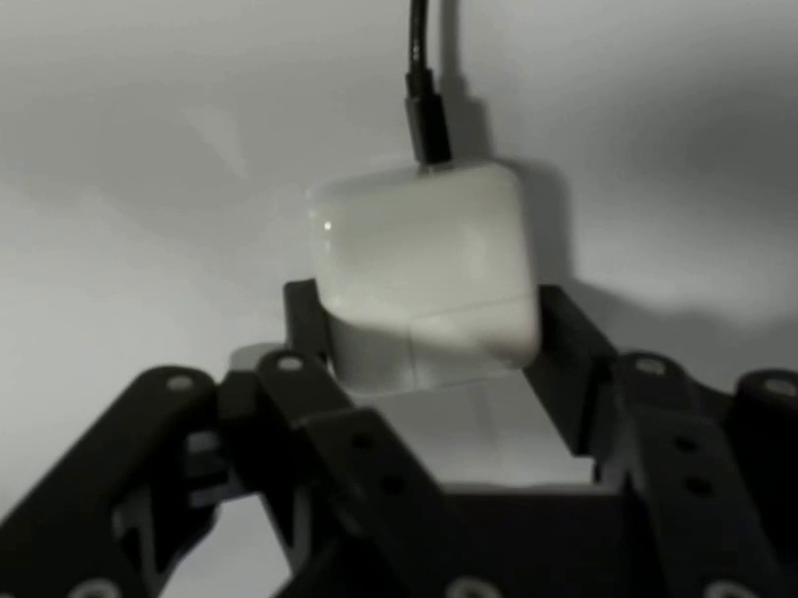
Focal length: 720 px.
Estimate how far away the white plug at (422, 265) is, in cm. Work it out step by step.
Actual size ≈ 4.6 cm
Edges: (408, 171), (441, 386)
Size in the image = √((441 − 408)² + (386 − 171)²) = 218 px
Distance = focal length × actual size / size in the image = 720 × 4.6 / 218 = 15.2 cm
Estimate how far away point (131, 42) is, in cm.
16.5
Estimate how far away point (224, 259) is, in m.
0.17
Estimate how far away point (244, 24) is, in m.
0.16
